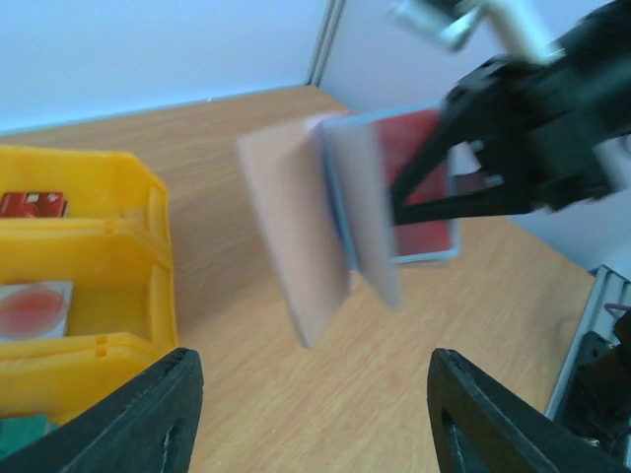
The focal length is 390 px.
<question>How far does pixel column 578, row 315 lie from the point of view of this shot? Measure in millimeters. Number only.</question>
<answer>572</answer>
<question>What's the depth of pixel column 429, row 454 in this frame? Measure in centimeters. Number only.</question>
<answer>36.0</answer>
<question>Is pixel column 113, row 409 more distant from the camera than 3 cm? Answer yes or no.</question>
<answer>Yes.</answer>
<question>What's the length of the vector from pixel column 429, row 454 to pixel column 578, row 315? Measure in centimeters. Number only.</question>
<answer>36.8</answer>
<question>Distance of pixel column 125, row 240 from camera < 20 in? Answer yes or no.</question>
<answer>Yes.</answer>
